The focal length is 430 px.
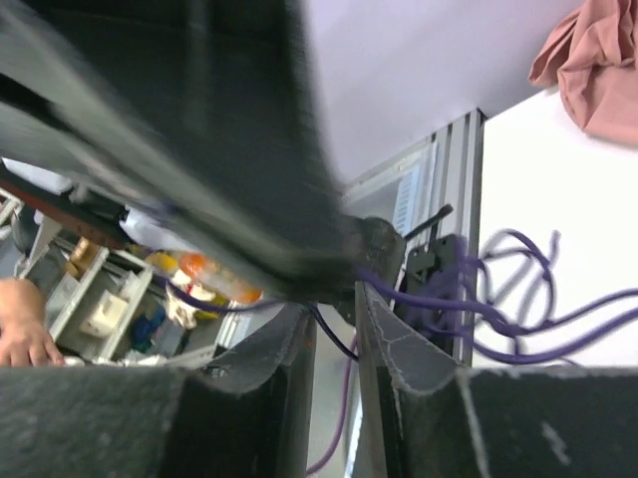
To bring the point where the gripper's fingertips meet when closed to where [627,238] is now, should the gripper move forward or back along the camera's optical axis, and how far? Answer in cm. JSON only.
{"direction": "forward", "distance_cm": 17.5}

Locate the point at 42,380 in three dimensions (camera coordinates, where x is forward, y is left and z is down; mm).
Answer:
(35, 22, 11)

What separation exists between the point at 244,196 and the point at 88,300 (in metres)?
3.798

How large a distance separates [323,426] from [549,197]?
1.135 feet

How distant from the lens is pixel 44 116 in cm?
9.1

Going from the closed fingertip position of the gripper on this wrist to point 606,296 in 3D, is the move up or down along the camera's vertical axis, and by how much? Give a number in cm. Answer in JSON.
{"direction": "down", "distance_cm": 2.6}

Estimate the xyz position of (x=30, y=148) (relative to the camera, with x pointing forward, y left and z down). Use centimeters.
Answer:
(10.0, 6.5, -2.0)

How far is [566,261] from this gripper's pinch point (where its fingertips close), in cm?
29.2

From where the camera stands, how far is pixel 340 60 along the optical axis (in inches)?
22.94

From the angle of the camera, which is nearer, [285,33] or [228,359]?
[228,359]

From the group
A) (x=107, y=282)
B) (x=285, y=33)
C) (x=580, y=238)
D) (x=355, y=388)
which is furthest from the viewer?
(x=107, y=282)

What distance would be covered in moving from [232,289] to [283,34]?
0.684 meters

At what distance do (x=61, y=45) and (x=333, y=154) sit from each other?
663 mm

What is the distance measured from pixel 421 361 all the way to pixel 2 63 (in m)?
0.100

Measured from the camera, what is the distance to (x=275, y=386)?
64 mm

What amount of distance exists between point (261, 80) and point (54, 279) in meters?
3.751

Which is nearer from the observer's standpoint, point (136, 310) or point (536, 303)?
point (536, 303)

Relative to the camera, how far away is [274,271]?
2.98 inches

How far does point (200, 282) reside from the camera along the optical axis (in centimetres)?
76.1

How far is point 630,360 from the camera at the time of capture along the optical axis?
279 mm

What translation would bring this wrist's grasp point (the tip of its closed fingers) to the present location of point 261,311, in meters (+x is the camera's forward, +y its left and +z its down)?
(0.632, 0.107, 0.113)

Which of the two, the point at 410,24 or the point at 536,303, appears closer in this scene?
the point at 536,303

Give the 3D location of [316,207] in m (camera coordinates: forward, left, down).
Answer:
(0.077, 0.000, -0.006)

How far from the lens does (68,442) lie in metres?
0.032

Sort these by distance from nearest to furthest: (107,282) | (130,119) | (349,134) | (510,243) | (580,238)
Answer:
(130,119) → (580,238) → (510,243) → (349,134) → (107,282)

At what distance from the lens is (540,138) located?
45.4cm

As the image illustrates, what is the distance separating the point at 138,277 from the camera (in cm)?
365.5
